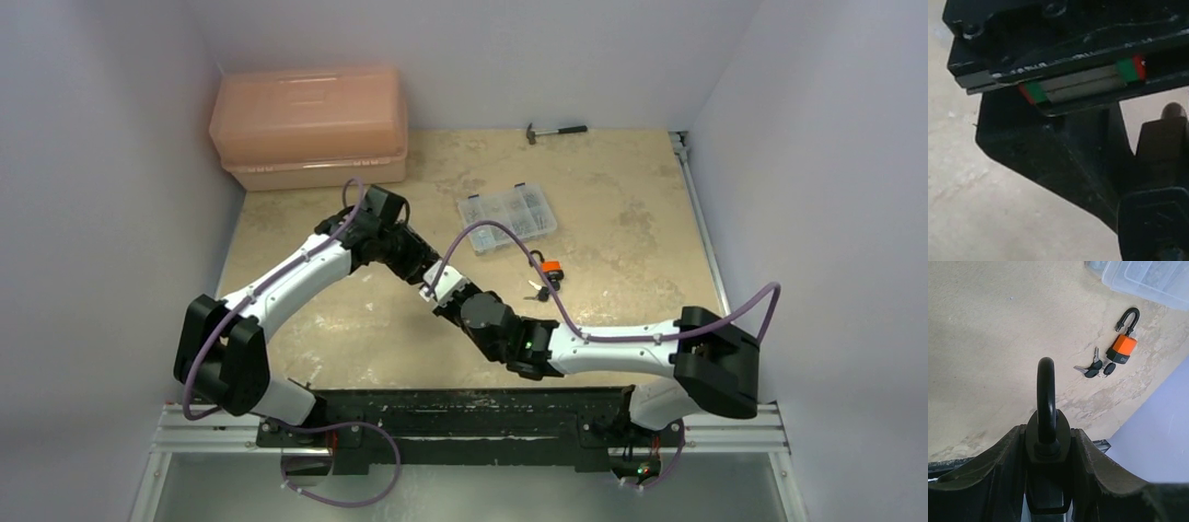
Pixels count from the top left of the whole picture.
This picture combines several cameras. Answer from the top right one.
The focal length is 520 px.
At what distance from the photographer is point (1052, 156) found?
0.147m

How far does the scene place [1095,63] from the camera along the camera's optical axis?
0.398 ft

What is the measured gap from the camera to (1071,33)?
4.90 inches

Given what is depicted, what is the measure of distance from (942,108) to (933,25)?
0.220ft

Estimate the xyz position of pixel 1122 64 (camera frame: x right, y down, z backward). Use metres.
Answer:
(0.015, -0.015, -0.121)

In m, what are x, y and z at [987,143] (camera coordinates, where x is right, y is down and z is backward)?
(-0.018, 0.004, -0.146)

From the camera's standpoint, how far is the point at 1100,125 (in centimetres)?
15.8

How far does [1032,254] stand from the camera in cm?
30.6

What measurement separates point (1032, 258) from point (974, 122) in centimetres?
9.6

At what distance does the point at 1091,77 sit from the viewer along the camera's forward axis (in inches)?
4.93

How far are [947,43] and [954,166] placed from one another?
0.093 m

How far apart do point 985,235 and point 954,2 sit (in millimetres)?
192

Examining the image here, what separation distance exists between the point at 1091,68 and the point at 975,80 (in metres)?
0.031

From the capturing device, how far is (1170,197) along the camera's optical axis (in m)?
0.144

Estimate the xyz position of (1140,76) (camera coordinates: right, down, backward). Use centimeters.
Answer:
(1.9, -1.3, -12.3)

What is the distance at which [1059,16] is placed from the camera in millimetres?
122

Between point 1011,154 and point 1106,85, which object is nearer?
point 1106,85

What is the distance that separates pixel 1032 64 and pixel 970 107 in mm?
234

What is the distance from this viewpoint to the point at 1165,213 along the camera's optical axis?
0.145 meters
